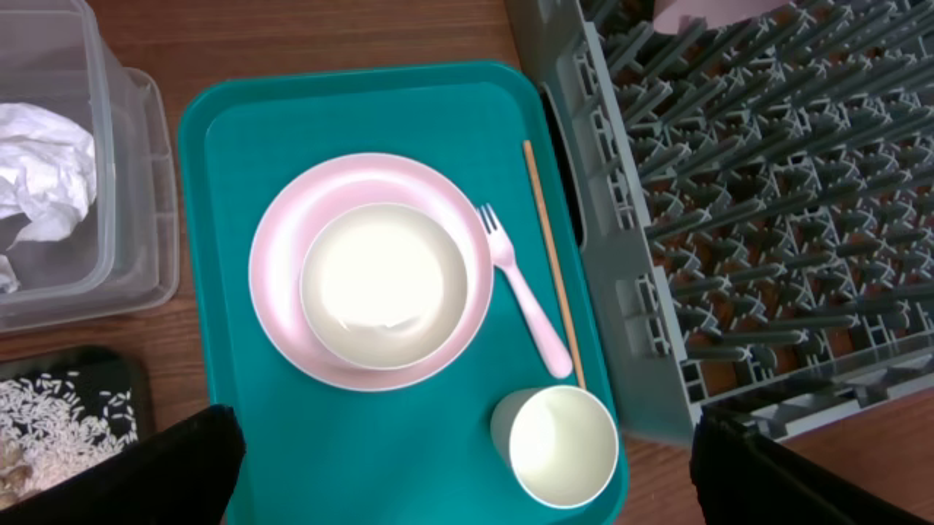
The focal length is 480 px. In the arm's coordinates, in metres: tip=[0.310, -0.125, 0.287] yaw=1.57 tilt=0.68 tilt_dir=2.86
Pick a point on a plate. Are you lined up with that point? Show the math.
Plate: at (361, 180)
Spot straight below the gripper: (387, 375)
Offset right in the picture ≈ -0.027 m
Offset up in the picture ≈ 0.155 m
Picture right, in the arm's axes = (cos(yaw), sin(yaw)) = (cos(1.57), sin(1.57)) = (0.001, 1.000)
Picture up, in the arm's axes = (-sin(yaw), cos(yaw)) = (-1.000, 0.001)
Move = offset right · picture right + offset up · picture up = -0.027 · (0.001, 1.000) + 0.155 · (-1.000, 0.001) = (-0.155, -0.027) m
Goal = tip + move = (0.310, -0.125) + (-0.155, -0.027) = (0.155, -0.152) m
Distance to move = √((-0.155)² + (-0.027)²) = 0.157 m
Lined up (within 0.02 m)? 0.157 ≥ 0.02, so no
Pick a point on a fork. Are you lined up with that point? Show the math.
Fork: at (552, 349)
Spot straight below the gripper: (387, 375)
Offset right in the picture ≈ 0.136 m
Offset up in the picture ≈ 0.021 m
Picture right, in the arm's axes = (cos(yaw), sin(yaw)) = (cos(1.57), sin(1.57)) = (0.001, 1.000)
Picture up, in the arm's axes = (-sin(yaw), cos(yaw)) = (-1.000, 0.001)
Move = offset right · picture right + offset up · picture up = 0.136 · (0.001, 1.000) + 0.021 · (-1.000, 0.001) = (-0.021, 0.136) m
Goal = tip + move = (0.310, -0.125) + (-0.021, 0.136) = (0.289, 0.011) m
Distance to move = √((-0.021)² + 0.136²) = 0.138 m
Lined up (within 0.02 m)? 0.138 ≥ 0.02, so no
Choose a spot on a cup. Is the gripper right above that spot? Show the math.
Cup: at (552, 428)
Spot straight below the gripper: (387, 375)
Offset right in the picture ≈ 0.128 m
Offset up in the picture ≈ -0.040 m
Picture right, in the arm's axes = (cos(yaw), sin(yaw)) = (cos(1.57), sin(1.57)) = (0.001, 1.000)
Picture up, in the arm's axes = (-sin(yaw), cos(yaw)) = (-1.000, 0.001)
Move = offset right · picture right + offset up · picture up = 0.128 · (0.001, 1.000) + (-0.040) · (-1.000, 0.001) = (0.040, 0.128) m
Goal = tip + move = (0.310, -0.125) + (0.040, 0.128) = (0.350, 0.003) m
Distance to move = √(0.040² + 0.128²) = 0.134 m
Lined up (within 0.02 m)? 0.134 ≥ 0.02, so no
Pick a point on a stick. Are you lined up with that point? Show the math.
Stick: at (527, 145)
Spot straight below the gripper: (387, 375)
Offset right in the picture ≈ 0.118 m
Offset up in the picture ≈ 0.203 m
Picture right, in the arm's axes = (cos(yaw), sin(yaw)) = (cos(1.57), sin(1.57)) = (0.001, 1.000)
Picture up, in the arm's axes = (-sin(yaw), cos(yaw)) = (-1.000, 0.001)
Move = offset right · picture right + offset up · picture up = 0.118 · (0.001, 1.000) + 0.203 · (-1.000, 0.001) = (-0.203, 0.118) m
Goal = tip + move = (0.310, -0.125) + (-0.203, 0.118) = (0.107, -0.007) m
Distance to move = √((-0.203)² + 0.118²) = 0.235 m
Lined up (within 0.02 m)? 0.235 ≥ 0.02, so no
